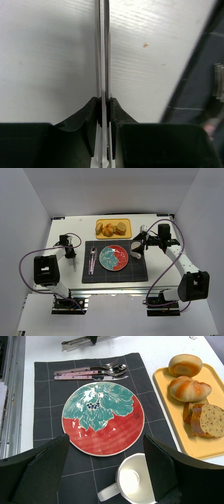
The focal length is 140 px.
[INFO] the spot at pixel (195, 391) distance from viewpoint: 365 mm
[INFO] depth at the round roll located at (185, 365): 401 mm
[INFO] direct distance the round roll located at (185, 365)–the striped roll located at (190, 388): 84 mm
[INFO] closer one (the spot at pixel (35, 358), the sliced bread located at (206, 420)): the sliced bread located at (206, 420)
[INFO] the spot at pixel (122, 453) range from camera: 345 mm
